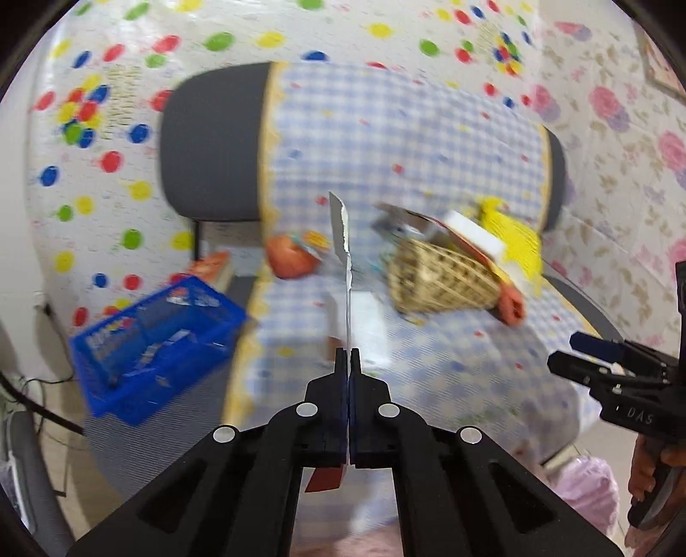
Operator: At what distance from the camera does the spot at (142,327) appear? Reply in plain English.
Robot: Close to 22.1 cm.
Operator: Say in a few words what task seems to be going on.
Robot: Gripping a thin, flat item
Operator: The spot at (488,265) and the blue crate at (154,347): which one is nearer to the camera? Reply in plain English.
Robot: The nearer one is the blue crate at (154,347).
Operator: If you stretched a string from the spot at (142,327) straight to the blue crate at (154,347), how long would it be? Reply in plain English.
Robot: Roughly 2.7 cm in a straight line.
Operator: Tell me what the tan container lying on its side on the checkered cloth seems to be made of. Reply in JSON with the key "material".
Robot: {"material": "woven wicker or straw"}
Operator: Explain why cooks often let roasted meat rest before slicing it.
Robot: Resting helps the meat keep more of its juices when it is cut.
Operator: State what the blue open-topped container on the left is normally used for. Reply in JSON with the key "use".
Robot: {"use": "holding and carrying small items"}
